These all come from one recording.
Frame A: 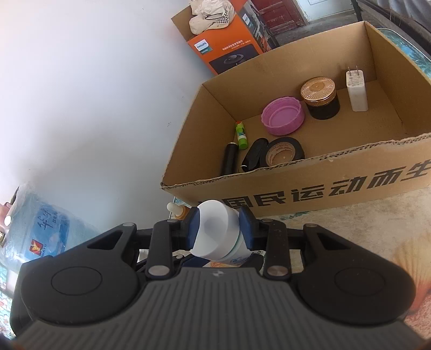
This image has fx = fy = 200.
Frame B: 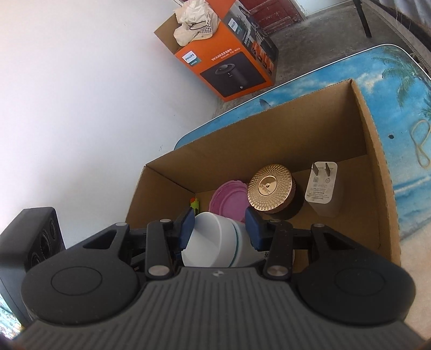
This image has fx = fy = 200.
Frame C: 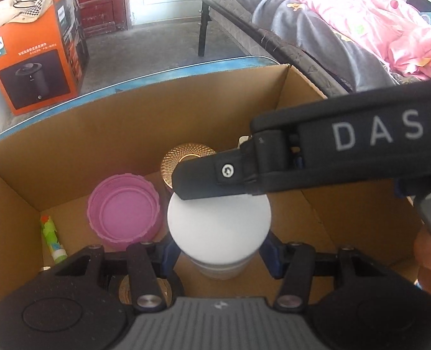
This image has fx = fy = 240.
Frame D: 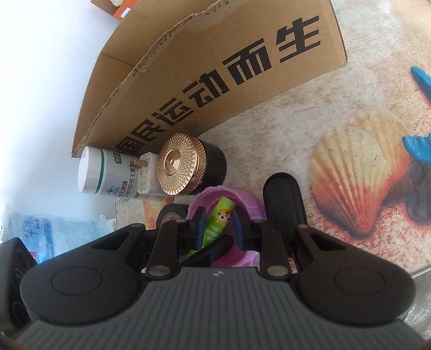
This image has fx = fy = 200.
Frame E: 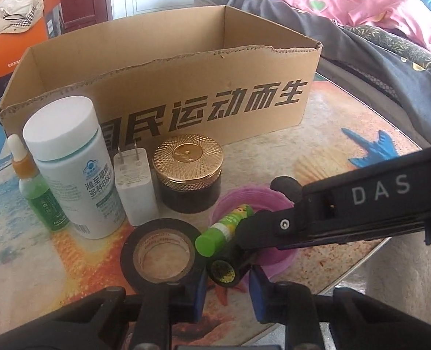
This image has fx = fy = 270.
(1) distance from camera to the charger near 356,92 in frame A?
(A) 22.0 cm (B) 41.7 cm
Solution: (A)
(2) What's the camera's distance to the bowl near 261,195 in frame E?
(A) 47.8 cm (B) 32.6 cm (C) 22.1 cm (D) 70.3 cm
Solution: (C)
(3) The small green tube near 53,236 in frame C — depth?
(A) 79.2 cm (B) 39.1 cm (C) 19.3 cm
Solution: (C)
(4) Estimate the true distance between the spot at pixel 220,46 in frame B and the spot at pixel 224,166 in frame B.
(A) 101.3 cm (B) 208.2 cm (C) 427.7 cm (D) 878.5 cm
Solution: (A)
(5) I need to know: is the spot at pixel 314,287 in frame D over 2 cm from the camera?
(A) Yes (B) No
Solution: (A)
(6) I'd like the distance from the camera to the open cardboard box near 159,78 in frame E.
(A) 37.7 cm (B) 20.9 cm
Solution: (B)
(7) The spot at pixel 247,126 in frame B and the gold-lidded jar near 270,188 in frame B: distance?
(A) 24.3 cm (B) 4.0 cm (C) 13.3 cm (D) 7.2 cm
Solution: (D)
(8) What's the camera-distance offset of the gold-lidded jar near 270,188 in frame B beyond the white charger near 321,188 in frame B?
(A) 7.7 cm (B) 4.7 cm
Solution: (B)
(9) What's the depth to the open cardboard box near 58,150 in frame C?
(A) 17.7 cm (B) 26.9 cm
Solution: (A)
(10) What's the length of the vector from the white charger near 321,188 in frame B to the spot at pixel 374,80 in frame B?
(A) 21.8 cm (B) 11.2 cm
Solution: (A)
